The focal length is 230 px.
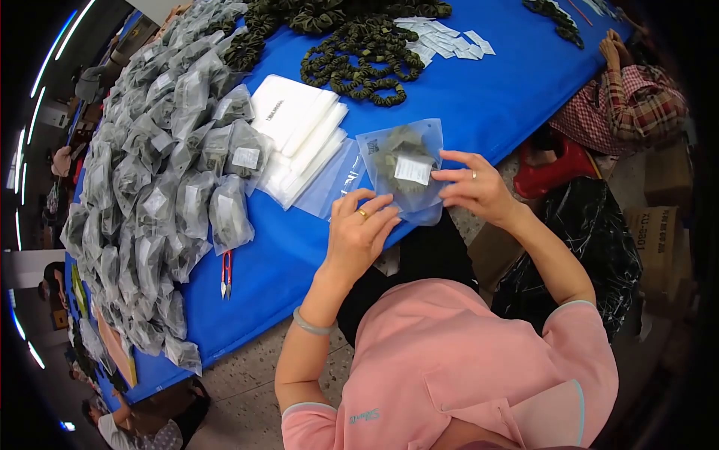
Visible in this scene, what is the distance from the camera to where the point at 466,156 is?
0.909 ft

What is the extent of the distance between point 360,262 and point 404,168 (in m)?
0.141

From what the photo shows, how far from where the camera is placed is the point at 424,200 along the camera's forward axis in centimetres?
30.8

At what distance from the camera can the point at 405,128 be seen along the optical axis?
308 millimetres

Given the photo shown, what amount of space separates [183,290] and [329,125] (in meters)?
0.453

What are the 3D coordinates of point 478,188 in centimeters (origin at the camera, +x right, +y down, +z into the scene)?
(15.4, -5.1, 26.2)

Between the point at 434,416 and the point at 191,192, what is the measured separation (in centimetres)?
46.6

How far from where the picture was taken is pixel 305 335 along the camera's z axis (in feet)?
0.990

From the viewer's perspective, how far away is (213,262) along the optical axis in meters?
0.375

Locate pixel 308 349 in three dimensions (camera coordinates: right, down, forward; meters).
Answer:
(-0.073, 0.176, 0.297)

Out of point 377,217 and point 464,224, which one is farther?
point 464,224

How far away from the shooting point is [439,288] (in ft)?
1.253

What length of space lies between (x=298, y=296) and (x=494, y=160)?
1.333 ft

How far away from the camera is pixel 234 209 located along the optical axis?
334 mm

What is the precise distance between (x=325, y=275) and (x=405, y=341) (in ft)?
0.467

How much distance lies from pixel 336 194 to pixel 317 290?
15.0cm

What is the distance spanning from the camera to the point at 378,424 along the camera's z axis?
0.165 metres

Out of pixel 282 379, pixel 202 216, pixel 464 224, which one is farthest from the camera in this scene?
pixel 464 224

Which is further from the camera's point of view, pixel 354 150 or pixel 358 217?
pixel 354 150

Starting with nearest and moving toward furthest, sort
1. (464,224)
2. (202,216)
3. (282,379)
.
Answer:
(282,379) < (202,216) < (464,224)

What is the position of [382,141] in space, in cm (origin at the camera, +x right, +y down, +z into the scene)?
(3.6, -12.6, 31.5)

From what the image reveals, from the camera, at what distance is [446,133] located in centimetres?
34.1
